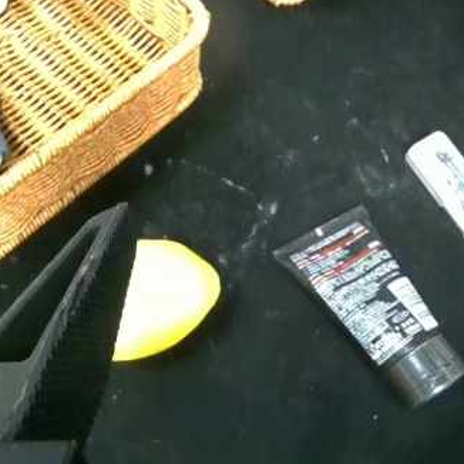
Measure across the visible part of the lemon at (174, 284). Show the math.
Physical size ≈ 6.0 cm
Edge pixels: (160, 352), (183, 245)
Size in the image = √((183 - 160)² + (352 - 245)²) = 109 px
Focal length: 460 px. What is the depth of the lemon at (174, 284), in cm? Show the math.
Depth = focal length · physical size / size in the image = 460 · 6.0 / 109 = 25.3 cm
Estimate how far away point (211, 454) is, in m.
0.270
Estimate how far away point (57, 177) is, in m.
0.270
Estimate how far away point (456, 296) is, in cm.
32.9
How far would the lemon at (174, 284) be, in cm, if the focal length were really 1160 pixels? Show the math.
Depth = focal length · physical size / size in the image = 1160 · 6.0 / 109 = 63.9 cm
